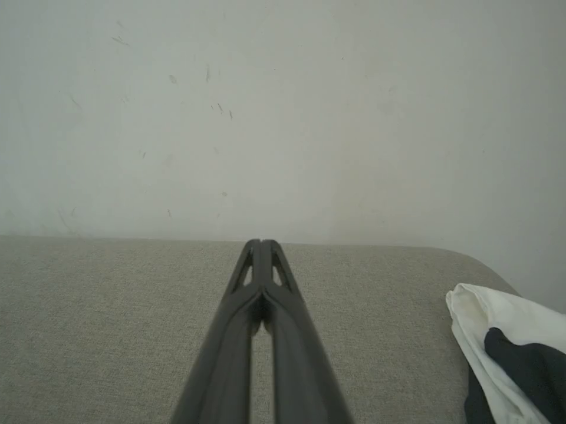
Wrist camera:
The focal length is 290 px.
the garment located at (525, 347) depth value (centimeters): 23.6
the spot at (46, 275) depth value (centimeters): 36.2
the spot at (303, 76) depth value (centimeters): 47.4
